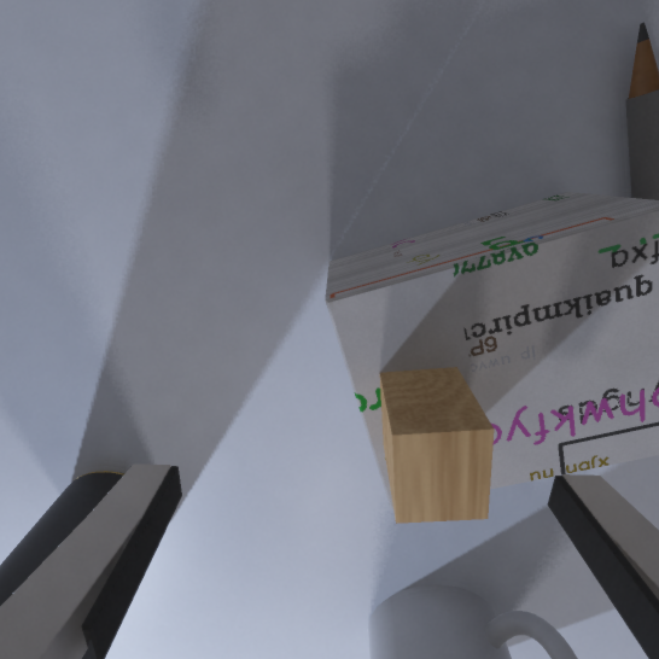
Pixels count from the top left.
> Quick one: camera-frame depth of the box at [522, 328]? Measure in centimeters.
11.0 cm
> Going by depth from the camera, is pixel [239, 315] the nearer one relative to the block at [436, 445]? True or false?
false
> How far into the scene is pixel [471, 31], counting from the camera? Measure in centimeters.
12.8 cm
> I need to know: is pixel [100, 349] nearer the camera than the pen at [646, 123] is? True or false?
false
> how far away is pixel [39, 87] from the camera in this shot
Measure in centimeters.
13.6 cm
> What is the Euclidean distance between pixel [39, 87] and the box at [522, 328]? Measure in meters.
0.176 m
